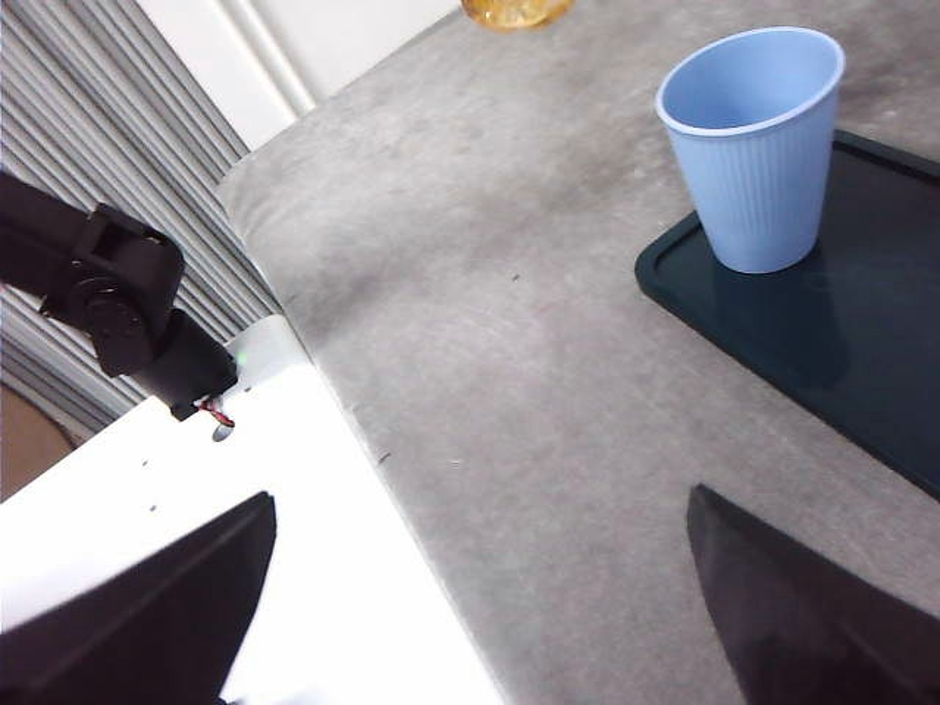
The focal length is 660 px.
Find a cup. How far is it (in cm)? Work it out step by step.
Position in the image: (745, 109)
Edge pixels: (722, 261), (758, 29)
Size in pixels = √((758 - 722)² + (261 - 29)²) = 235 px
Actual size ≈ 12.0 cm
Depth = focal length × actual size / size in pixels = 660 × 12.0 / 235 = 33.7 cm
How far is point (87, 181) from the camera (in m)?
1.236
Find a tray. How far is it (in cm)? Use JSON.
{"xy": [837, 329], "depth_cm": 33.4}
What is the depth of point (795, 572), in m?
0.089
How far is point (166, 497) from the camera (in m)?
0.465
